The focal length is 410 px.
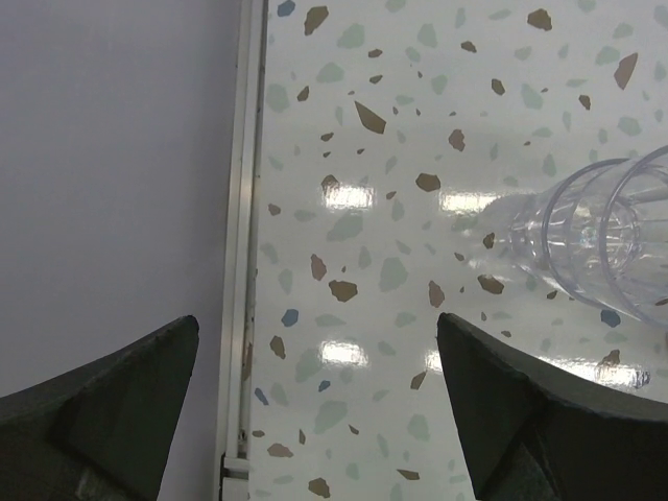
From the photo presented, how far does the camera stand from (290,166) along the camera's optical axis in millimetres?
324

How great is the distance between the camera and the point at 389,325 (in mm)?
319

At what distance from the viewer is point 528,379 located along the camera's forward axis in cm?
8.6

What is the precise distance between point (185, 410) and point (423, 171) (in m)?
0.263

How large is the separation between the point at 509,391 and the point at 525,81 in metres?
0.289

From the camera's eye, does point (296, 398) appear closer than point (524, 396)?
No

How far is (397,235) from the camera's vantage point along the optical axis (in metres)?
0.317

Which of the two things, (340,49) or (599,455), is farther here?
(340,49)

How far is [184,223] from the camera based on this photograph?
11.99 inches

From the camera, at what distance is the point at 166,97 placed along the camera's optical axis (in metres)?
0.299

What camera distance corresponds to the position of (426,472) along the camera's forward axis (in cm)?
31.9

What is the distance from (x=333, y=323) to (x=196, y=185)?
15.0 cm

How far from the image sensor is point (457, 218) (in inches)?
12.32

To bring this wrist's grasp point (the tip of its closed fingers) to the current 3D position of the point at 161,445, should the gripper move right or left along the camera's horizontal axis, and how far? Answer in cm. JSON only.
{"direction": "left", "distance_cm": 4.3}

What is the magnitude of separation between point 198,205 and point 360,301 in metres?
0.145

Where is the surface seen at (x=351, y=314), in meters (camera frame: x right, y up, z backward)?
(0.008, -0.048, -0.322)

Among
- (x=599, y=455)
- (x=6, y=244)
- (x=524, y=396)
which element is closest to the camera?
(x=599, y=455)

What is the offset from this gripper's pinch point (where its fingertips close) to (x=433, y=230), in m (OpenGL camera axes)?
(0.080, 0.043, -0.166)

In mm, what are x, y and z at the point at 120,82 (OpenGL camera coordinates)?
(-164, 127, -299)

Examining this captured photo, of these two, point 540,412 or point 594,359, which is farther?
point 594,359

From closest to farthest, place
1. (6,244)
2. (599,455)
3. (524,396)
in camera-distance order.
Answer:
(599,455) → (524,396) → (6,244)

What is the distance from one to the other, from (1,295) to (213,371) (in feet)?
0.544

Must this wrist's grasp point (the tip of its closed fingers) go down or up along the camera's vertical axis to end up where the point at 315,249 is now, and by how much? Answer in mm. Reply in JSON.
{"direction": "up", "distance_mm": 27}

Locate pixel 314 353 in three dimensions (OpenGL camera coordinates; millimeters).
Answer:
(-21, -79, -325)

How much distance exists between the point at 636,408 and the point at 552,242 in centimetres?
27.0

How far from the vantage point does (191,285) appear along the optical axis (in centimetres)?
31.1

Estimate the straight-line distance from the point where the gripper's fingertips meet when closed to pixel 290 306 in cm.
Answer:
18.1
